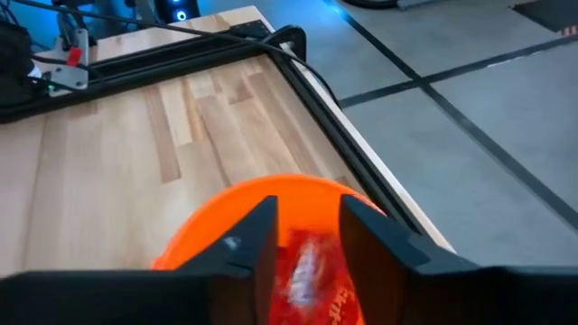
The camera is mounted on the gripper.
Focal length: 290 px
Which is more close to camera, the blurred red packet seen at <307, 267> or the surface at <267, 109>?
the blurred red packet seen at <307, 267>
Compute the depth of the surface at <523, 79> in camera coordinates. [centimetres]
179.0 centimeters
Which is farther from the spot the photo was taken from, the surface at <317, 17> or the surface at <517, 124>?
the surface at <317, 17>
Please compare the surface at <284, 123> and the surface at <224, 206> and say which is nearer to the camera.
the surface at <224, 206>
